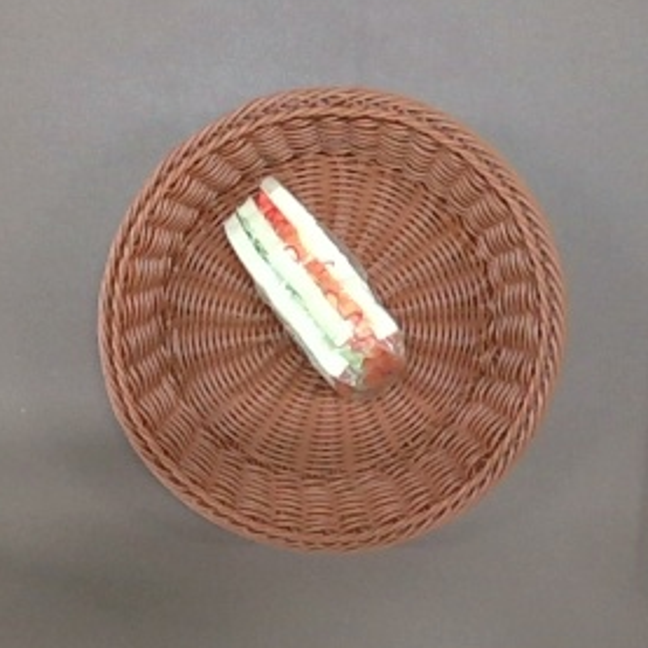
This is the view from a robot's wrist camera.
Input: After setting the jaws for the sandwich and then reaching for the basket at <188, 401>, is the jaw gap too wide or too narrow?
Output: too narrow
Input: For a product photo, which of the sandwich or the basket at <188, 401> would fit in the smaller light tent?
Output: the sandwich
